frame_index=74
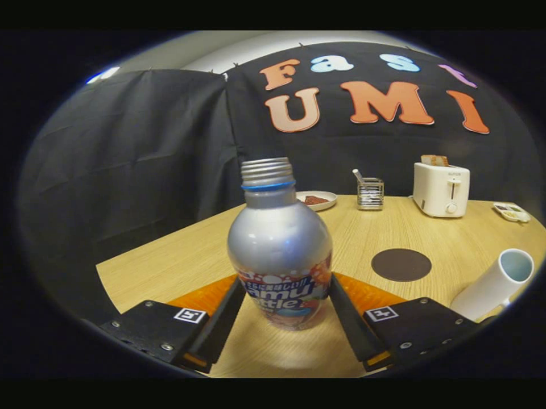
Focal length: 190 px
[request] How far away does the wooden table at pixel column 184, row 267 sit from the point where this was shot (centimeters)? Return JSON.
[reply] {"result_cm": 31.7}
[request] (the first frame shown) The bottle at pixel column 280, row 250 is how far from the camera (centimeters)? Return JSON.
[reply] {"result_cm": 9.7}
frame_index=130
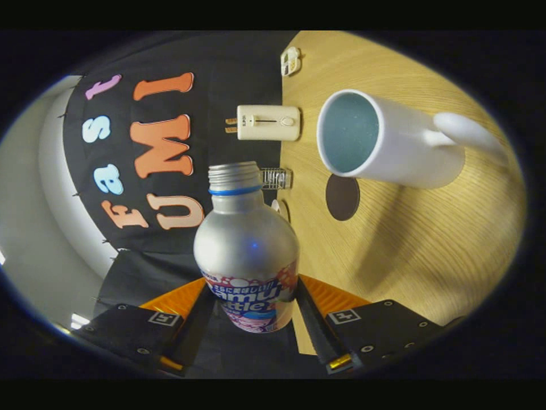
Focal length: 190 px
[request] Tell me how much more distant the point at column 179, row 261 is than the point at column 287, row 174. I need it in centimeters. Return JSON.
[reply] {"result_cm": 62.6}
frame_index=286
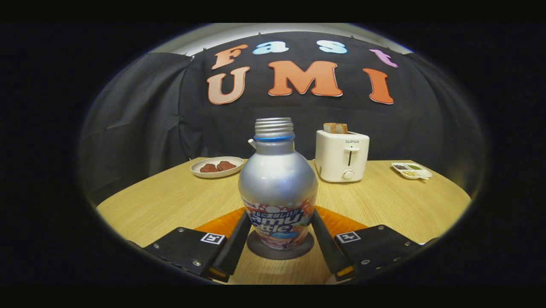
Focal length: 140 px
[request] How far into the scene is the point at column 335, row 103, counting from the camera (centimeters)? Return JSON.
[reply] {"result_cm": 63.5}
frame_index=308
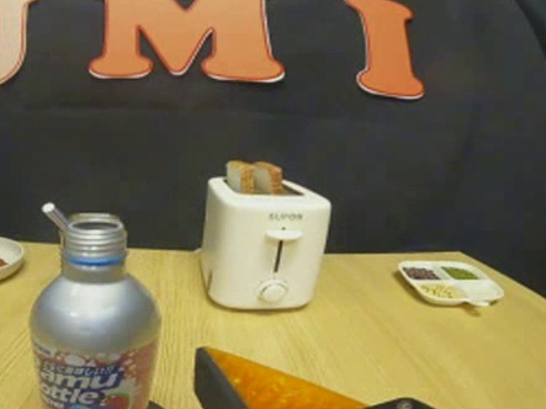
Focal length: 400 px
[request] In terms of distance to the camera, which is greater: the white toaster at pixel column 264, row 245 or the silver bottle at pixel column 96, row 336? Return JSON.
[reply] {"result": "white toaster"}
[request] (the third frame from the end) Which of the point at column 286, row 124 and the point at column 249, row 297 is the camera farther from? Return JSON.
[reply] {"result": "point at column 286, row 124"}
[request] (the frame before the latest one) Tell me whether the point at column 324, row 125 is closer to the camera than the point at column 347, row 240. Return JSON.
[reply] {"result": false}
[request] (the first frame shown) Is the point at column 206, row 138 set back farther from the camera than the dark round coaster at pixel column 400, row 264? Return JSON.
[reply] {"result": true}
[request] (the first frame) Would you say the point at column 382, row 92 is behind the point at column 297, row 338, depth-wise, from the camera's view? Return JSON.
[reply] {"result": true}
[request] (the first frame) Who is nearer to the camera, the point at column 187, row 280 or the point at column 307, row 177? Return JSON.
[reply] {"result": "point at column 187, row 280"}
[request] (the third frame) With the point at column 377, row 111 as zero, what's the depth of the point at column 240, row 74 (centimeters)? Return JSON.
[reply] {"result_cm": 14.8}
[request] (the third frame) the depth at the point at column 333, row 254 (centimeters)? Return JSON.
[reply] {"result_cm": 6.2}
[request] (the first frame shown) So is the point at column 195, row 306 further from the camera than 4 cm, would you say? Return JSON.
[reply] {"result": true}
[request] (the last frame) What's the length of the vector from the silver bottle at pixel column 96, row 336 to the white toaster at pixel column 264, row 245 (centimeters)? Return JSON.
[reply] {"result_cm": 31.8}
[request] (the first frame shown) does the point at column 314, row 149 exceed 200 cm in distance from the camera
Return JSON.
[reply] {"result": false}
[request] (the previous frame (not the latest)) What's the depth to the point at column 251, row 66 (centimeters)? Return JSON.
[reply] {"result_cm": 67.9}
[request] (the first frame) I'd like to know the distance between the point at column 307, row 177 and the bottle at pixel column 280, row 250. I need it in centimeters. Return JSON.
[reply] {"result_cm": 98.3}
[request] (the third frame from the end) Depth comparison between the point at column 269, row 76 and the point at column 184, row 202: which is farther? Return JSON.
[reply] {"result": "point at column 184, row 202"}
